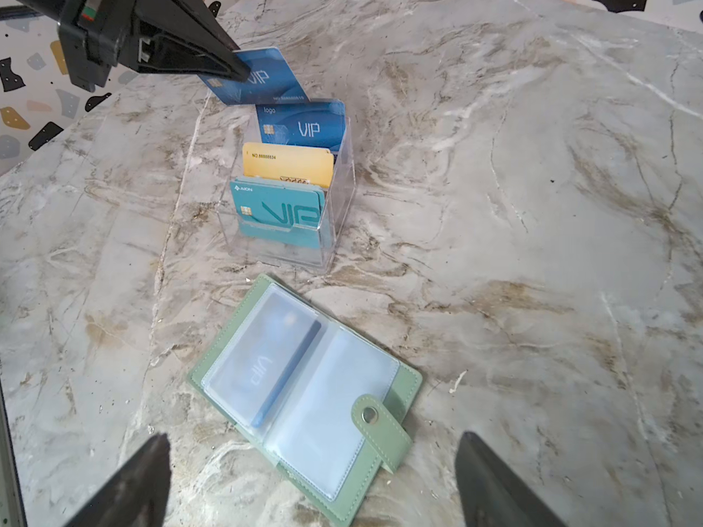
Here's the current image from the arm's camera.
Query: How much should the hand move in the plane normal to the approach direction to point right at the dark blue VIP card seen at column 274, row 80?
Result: Left by 2.5 cm, up by 6.9 cm
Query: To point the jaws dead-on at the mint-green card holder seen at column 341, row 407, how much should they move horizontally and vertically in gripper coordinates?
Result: Right by 2.2 cm, down by 12.2 cm
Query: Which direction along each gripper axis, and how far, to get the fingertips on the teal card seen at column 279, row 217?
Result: Left by 2.6 cm, down by 3.8 cm, forward by 23.9 cm
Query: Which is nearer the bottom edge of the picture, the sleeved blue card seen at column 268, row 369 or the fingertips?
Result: The fingertips
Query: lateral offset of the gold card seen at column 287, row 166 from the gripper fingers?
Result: Left by 1.9 cm
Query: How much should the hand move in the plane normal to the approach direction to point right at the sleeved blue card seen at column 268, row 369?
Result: Left by 3.1 cm, down by 11.7 cm
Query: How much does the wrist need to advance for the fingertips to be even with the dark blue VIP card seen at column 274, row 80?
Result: 22.5 cm
